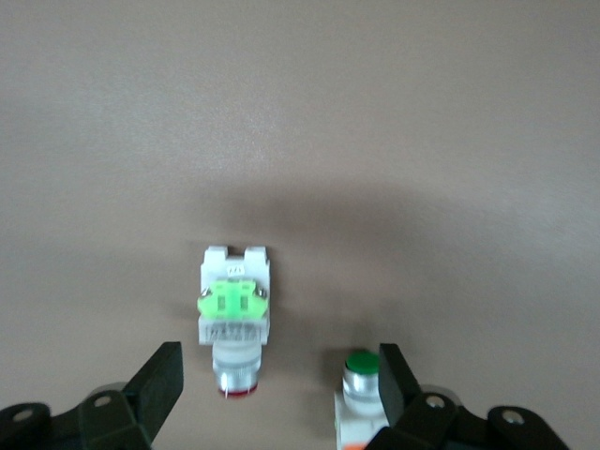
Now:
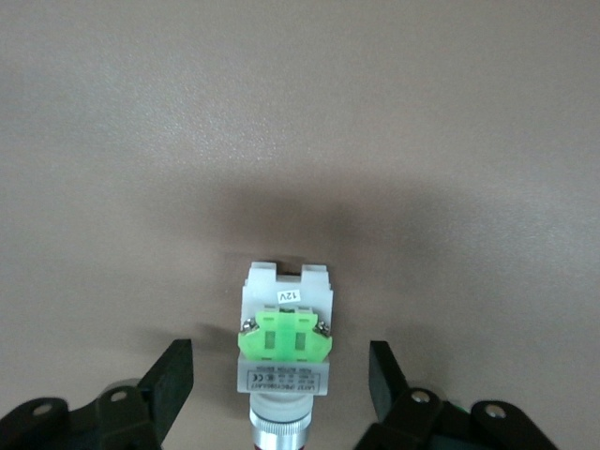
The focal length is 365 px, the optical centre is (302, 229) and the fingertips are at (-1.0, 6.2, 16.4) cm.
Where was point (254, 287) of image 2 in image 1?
[209, 264]
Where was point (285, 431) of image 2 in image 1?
[240, 374]
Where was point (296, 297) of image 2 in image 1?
[241, 271]
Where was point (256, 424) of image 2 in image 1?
[217, 370]
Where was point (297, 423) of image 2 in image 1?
[249, 367]
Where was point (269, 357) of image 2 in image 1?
[221, 316]
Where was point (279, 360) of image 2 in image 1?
[229, 318]
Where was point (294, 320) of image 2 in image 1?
[239, 287]
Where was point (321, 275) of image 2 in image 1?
[260, 254]
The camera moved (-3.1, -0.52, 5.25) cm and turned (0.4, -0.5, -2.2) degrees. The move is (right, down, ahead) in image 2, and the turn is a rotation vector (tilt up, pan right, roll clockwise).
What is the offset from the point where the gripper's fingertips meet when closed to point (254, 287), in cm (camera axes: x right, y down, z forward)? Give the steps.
Same point in image 1: (209, 264)
Lens distortion: small
Without the rotation = (209, 264) rotated by (-0.4, 0.5, 2.2) degrees = (211, 263)
Shift in x = 211 - 254 = -43 px
Pixels from centre = 211 - 302 = -91 px
Depth = (focal length × move right - pixels from centre × move ahead) / shift = (365 × (-3.1) - (-91) × 5.25) / (-43) = (-1131.5 - (-477.75)) / (-43) = -653.75 / (-43) = 15.2 cm
Right of the camera = (x - centre x) × depth / focal length = (254 - 302) × 15.2 / 365 = -2.0 cm
Down from the camera = (y - centre y) × depth / focal length = (287 - 229) × 15.2 / 365 = 2.4 cm
From the fingertips = (right, down, depth) - fingertips = (-2.0, 2.4, 15.2) - (-1.0, 6.2, 16.4) = (-1.0, -3.8, -1.2) cm
Between the fingers? no
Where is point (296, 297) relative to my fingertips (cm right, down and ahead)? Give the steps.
Same point in image 1: (241, 271)
Lens distortion: small
Without the rotation = (241, 271) rotated by (-0.4, 0.5, 2.2) degrees = (243, 271)
Shift in x = 243 - 296 = -53 px
Pixels from centre = 243 - 302 = -59 px
Depth = (focal length × move right - pixels from centre × move ahead) / shift = (365 × (-3.1) - (-59) × 5.25) / (-53) = (-1131.5 - (-309.75)) / (-53) = -821.75 / (-53) = 15.5 cm
Right of the camera = (x - centre x) × depth / focal length = (296 - 302) × 15.5 / 365 = -0.3 cm
Down from the camera = (y - centre y) × depth / focal length = (297 - 229) × 15.5 / 365 = 2.9 cm
From the fingertips = (right, down, depth) - fingertips = (-0.3, 2.9, 15.5) - (-1.0, 6.2, 16.4) = (0.7, -3.3, -0.9) cm
Between the fingers? no
